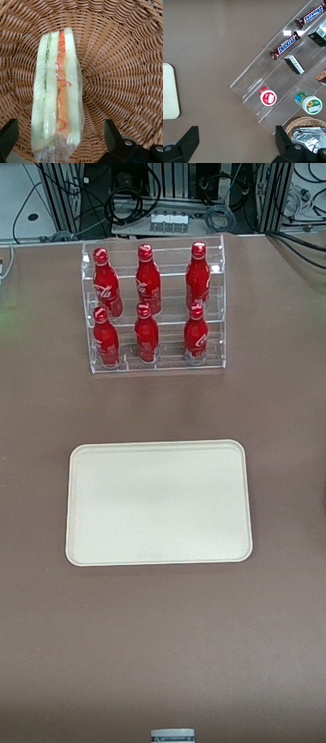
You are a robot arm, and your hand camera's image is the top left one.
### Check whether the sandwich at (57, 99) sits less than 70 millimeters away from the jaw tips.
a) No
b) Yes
b)

